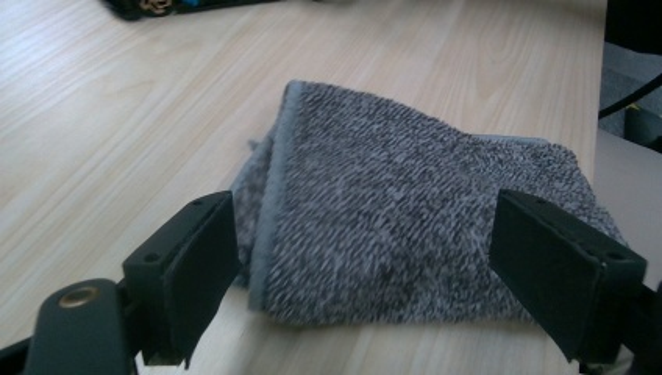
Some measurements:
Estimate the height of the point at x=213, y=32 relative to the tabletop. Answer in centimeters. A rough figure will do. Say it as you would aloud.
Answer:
Zero centimetres
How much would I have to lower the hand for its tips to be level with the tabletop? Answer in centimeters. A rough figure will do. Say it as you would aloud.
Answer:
Four centimetres
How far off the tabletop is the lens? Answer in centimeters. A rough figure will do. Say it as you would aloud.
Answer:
Fourteen centimetres
